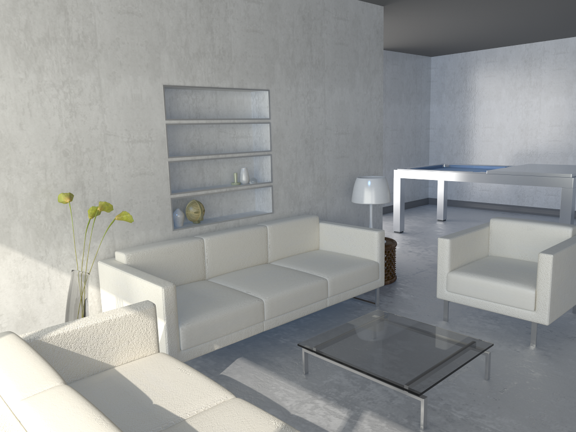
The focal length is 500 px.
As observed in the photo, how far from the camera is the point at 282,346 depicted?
10.4 feet

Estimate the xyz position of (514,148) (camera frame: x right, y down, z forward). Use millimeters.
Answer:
(3452, -1031, 7586)

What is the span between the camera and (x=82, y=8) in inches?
114

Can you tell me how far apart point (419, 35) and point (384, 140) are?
178cm

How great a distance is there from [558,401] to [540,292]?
28.6 inches

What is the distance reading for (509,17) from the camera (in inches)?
215

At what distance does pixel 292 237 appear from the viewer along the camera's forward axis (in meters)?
3.93

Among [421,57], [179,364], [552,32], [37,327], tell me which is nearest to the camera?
[179,364]

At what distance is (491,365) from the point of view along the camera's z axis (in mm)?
2846

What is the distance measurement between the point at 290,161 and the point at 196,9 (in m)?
1.38

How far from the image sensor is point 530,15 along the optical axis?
537 cm

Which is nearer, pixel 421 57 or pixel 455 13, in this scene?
pixel 455 13

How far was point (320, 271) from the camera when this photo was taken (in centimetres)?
348

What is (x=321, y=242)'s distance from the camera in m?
4.16

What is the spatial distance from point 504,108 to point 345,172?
13.9ft

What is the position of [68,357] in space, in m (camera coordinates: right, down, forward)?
(-0.89, 0.57, 2.02)

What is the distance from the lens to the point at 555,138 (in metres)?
7.15

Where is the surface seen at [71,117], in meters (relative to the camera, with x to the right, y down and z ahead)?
(-1.27, -0.57, 2.92)

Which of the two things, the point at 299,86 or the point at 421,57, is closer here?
the point at 299,86

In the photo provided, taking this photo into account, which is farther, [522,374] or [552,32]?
[552,32]

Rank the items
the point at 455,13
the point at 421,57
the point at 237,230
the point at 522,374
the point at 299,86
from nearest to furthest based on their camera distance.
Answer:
the point at 522,374, the point at 237,230, the point at 299,86, the point at 455,13, the point at 421,57

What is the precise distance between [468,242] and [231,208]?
1.83m

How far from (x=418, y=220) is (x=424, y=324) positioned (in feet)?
14.7
